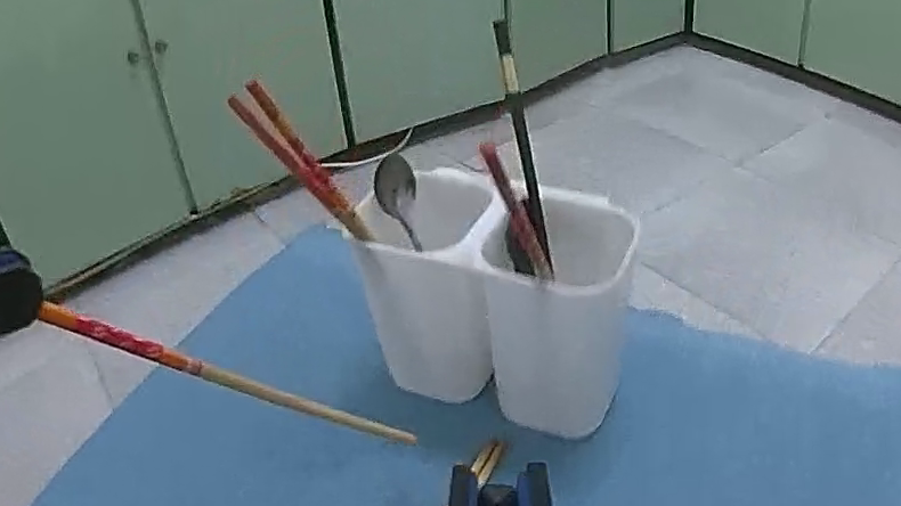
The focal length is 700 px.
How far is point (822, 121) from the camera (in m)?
1.88
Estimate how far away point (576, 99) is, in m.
2.02
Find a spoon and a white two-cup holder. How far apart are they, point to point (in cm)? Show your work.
Spoon: pixel (396, 197), depth ≈ 39.2 cm
White two-cup holder: pixel (508, 328), depth ≈ 36.0 cm
Gap in the image plane ≈ 9.6 cm
Depth gap = 39.2 - 36.0 = 3.2 cm
Straight-line distance = sqrt(gap in the image plane^2 + depth gap^2) = sqrt(9.6^2 + 3.2^2) = 10.1 cm
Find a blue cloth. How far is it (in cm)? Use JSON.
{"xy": [781, 499], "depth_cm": 35.9}
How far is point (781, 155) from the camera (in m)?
1.71
